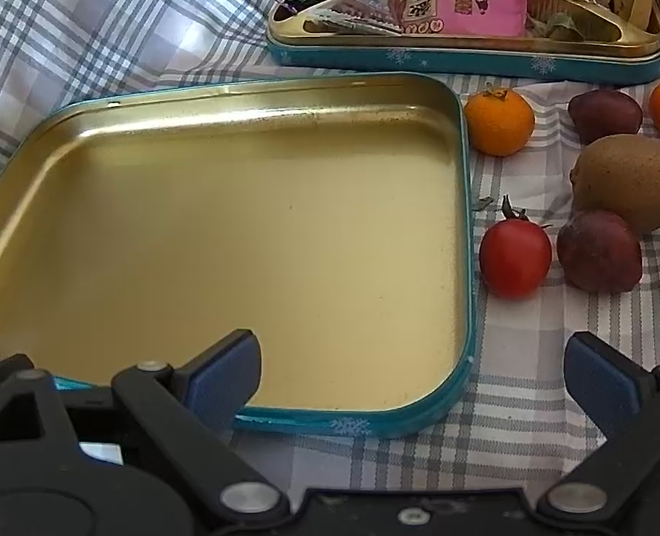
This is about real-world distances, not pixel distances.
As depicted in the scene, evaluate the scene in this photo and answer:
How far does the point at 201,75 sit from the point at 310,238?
7.16 inches

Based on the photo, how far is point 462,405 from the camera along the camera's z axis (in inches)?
8.95

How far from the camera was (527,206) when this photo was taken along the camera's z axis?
11.12 inches

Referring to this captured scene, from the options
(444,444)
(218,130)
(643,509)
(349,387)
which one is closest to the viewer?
(643,509)

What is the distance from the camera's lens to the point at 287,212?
31.1 centimetres

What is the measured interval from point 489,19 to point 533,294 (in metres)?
0.209

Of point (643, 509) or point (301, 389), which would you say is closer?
point (643, 509)

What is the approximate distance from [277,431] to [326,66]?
0.860 ft

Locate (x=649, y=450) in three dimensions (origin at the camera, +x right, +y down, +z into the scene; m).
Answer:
(0.040, 0.025, 0.061)

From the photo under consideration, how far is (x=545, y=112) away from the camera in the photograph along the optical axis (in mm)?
322

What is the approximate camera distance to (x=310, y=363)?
0.834ft

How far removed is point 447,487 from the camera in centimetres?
21.2

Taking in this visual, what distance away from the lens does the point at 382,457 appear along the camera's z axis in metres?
0.224

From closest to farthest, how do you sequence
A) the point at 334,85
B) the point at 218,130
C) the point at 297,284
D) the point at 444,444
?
the point at 444,444
the point at 297,284
the point at 334,85
the point at 218,130

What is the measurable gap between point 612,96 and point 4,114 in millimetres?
401

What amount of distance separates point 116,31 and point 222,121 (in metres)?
0.122

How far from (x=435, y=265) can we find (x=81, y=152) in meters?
0.278

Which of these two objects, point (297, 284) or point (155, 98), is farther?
point (155, 98)

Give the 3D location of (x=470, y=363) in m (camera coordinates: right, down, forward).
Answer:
(0.055, 0.039, 0.216)

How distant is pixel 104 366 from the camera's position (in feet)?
0.902

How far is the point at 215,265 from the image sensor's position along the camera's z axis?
299 millimetres

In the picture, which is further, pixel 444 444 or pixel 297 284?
pixel 297 284

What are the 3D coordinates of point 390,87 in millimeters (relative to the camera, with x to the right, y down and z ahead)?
(35, -109, 323)
